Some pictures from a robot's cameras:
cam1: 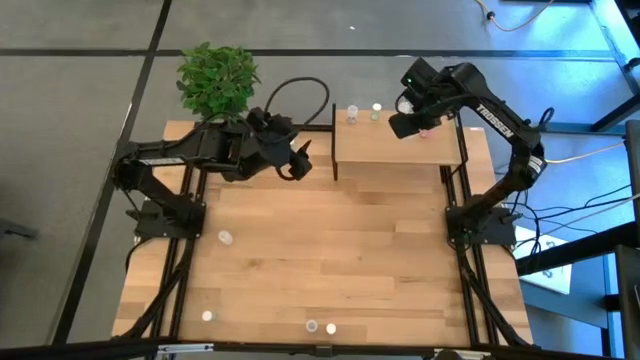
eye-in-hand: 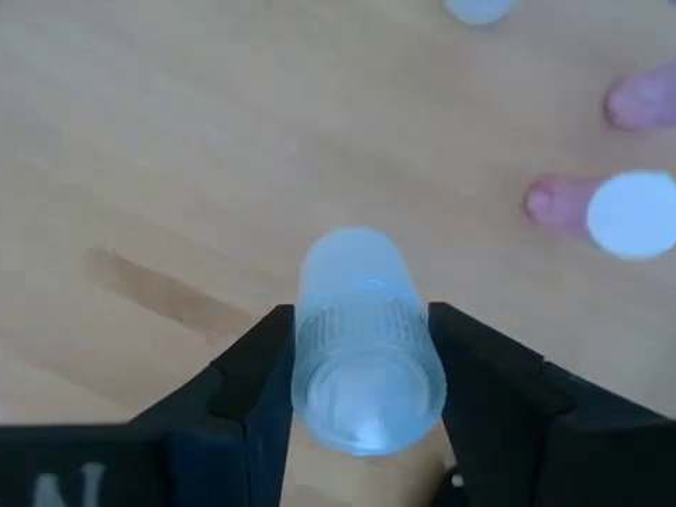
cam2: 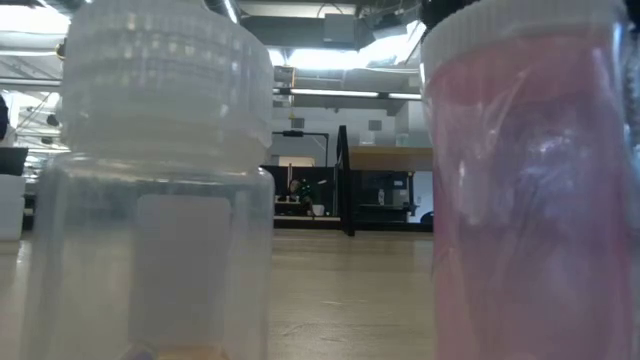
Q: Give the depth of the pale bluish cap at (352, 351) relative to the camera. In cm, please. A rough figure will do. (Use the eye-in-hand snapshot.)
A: 9 cm
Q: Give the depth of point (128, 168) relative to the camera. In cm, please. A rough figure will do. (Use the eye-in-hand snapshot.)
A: 20 cm
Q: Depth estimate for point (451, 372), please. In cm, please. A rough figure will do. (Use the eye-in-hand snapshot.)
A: 9 cm
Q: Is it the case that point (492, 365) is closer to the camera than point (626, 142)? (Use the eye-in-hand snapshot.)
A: yes
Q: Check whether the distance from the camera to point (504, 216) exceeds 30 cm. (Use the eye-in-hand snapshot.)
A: no
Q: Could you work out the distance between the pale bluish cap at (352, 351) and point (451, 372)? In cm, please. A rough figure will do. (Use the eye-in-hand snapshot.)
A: 2 cm
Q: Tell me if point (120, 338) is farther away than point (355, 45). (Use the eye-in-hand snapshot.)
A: yes
